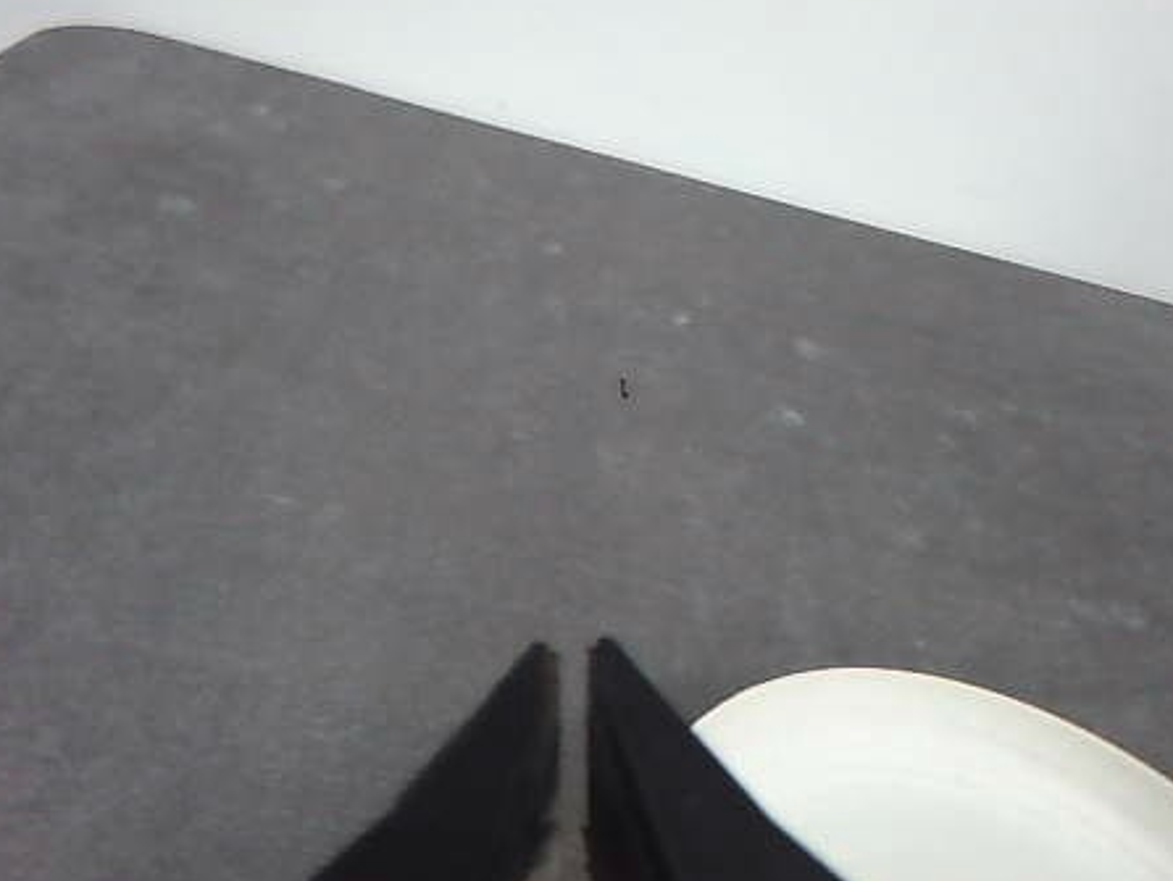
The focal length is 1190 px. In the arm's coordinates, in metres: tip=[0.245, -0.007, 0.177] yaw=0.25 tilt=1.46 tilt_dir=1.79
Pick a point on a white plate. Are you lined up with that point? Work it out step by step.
White plate: pixel (1032, 866)
Going straight down, the gripper lands: below the image
Error right in the image ≈ 0.168 m
Error up in the image ≈ 0.142 m
Image right, in the arm's axes = (cos(yaw), sin(yaw)) = (cos(0.25), sin(0.25)) = (0.969, 0.247)
Image up, in the arm's axes = (-sin(yaw), cos(yaw)) = (-0.247, 0.969)
Move = error right * image right + error up * image up = 0.168 * (0.969, 0.247) + 0.142 * (-0.247, 0.969) = (0.128, 0.179) m
Goal = tip + move = (0.245, -0.007) + (0.128, 0.179) = (0.373, 0.172) m
Distance to move = sqrt(0.128^2 + 0.179^2) = 0.220 m
Lined up (within 0.02 m)? 0.220 >= 0.02, so no
